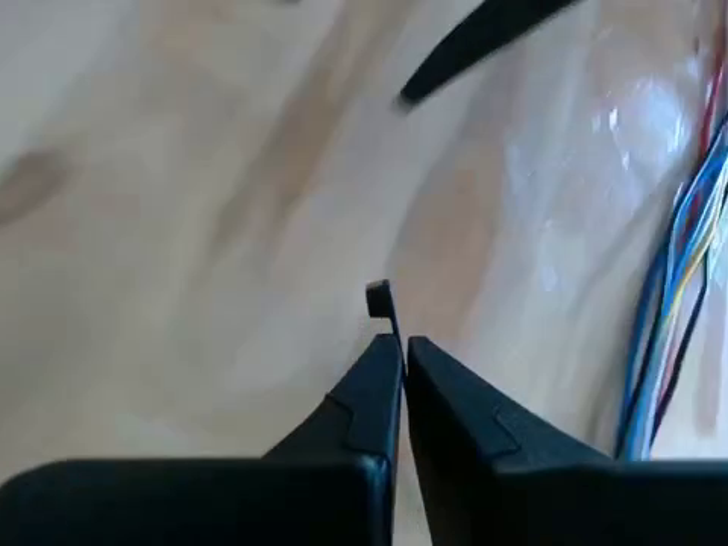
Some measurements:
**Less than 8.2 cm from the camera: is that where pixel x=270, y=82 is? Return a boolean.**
false

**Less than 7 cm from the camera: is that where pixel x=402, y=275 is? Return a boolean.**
false

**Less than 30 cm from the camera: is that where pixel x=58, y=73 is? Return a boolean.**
true

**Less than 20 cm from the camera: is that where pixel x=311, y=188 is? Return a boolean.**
true

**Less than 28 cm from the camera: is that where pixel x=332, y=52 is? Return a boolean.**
true

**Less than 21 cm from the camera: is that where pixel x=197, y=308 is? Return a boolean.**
true

